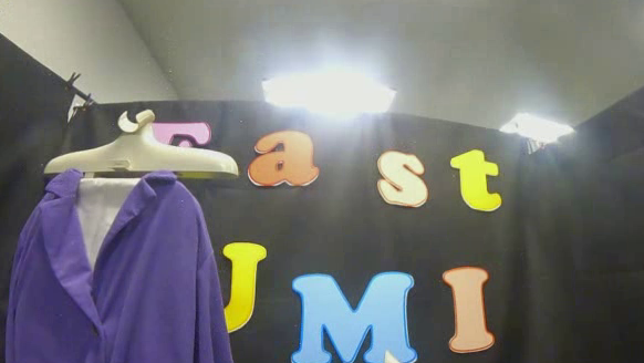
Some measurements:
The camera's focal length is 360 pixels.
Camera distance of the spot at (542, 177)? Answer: 1.19 m
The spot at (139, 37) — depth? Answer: 2.80 m
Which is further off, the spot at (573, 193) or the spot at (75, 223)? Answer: The spot at (573, 193)
